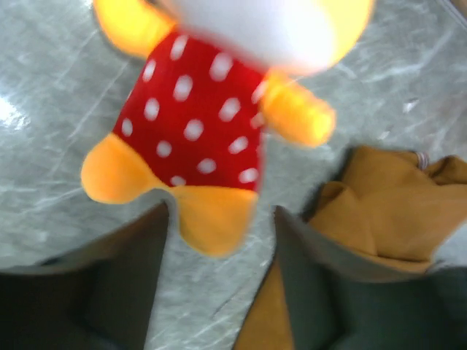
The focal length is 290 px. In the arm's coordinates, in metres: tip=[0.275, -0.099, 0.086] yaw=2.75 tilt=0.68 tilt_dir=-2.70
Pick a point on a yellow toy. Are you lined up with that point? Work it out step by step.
Yellow toy: at (195, 126)
Spot straight below the gripper: (217, 206)
Offset right in the picture ≈ -0.008 m
Offset up in the picture ≈ 0.042 m
Picture right, in the arm's axes = (cos(yaw), sin(yaw)) = (cos(2.75), sin(2.75)) = (-0.924, 0.382)
Picture up, in the arm's axes = (-sin(yaw), cos(yaw)) = (-0.382, -0.924)
Move = offset right · picture right + offset up · picture up = -0.008 · (-0.924, 0.382) + 0.042 · (-0.382, -0.924) = (-0.009, -0.042) m
Target = tip + move = (0.275, -0.099) + (-0.009, -0.042) = (0.266, -0.141) m
Distance to move = √((-0.009)² + (-0.042)²) = 0.043 m
Lined up (within 0.02 m)? 0.043 ≥ 0.02, so no
